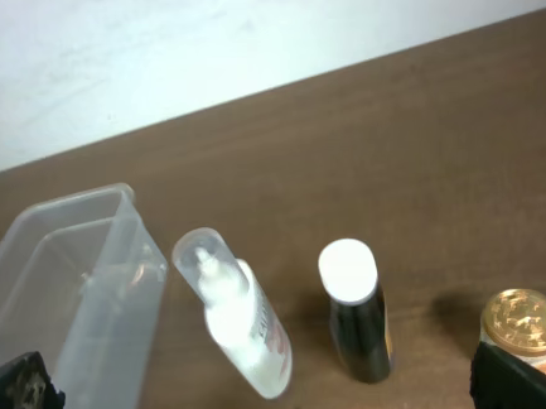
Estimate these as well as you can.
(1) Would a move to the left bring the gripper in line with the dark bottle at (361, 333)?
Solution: no
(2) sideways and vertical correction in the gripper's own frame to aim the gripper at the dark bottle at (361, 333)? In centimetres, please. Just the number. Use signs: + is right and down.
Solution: [6.8, 8.5]
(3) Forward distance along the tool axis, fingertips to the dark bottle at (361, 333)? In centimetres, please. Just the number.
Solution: 11.8
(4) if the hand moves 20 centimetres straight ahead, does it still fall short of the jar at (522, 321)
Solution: no
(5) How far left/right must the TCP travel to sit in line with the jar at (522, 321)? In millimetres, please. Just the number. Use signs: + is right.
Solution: 158
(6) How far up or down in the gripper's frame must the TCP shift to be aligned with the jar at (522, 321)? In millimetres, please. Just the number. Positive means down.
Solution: 75
